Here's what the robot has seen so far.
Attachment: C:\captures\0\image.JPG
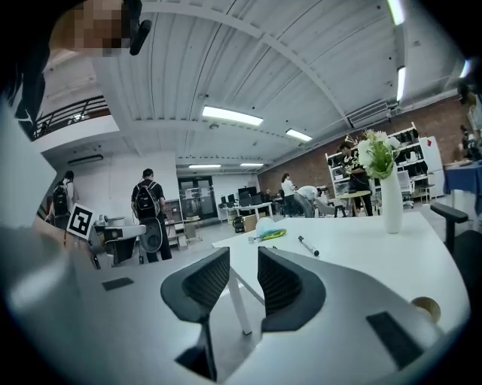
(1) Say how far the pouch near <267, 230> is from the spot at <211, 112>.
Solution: 1.95m
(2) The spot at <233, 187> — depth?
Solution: 4.86m
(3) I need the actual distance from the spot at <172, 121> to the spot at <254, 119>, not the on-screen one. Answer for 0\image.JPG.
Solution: 1.68m
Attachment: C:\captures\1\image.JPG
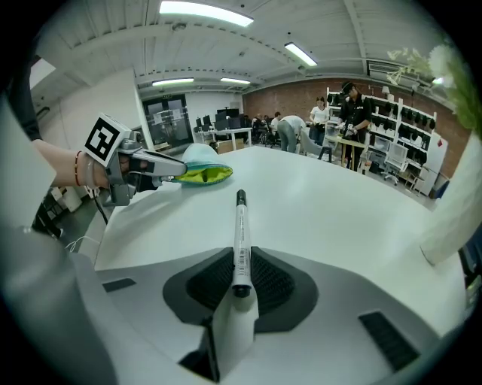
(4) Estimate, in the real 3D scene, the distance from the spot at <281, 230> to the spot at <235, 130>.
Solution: 2.68m
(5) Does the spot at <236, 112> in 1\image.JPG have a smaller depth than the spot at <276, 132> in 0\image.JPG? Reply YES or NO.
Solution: NO
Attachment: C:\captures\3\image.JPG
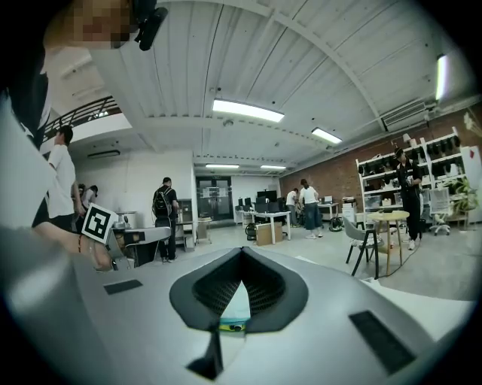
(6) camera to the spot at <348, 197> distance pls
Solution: 2.91m
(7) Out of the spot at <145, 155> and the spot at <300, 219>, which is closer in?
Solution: The spot at <145, 155>
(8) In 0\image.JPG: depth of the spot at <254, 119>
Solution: 2.02m
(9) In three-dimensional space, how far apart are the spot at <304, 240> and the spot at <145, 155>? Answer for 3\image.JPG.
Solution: 4.86m
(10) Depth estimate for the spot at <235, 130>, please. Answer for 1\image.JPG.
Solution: 2.39m
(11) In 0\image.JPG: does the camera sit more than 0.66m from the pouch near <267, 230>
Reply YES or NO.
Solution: NO
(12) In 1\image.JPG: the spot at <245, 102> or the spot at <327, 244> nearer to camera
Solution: The spot at <327, 244>
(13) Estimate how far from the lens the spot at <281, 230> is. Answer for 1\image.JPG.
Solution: 0.14m
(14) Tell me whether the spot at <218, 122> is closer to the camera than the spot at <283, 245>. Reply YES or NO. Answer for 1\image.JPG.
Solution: NO
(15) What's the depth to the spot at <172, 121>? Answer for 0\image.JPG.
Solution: 1.93m
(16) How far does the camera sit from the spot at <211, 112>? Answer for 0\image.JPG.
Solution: 1.61m
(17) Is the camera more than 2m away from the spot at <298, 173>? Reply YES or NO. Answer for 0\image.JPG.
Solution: YES
